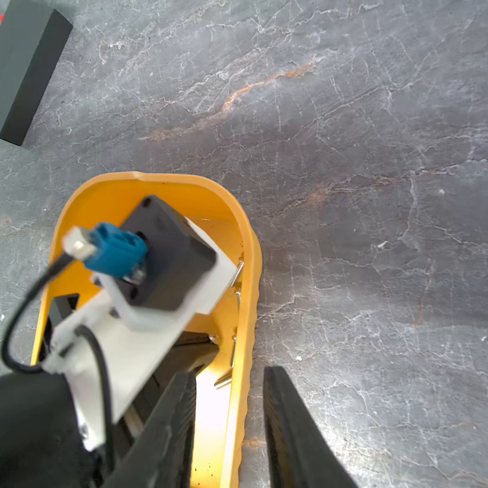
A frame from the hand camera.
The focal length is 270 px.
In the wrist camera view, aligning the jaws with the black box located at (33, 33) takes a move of 9.6 inches to the left and 5.8 inches up.
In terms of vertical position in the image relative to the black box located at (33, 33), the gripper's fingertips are further down.
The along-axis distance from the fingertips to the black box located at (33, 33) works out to 13.3 inches.
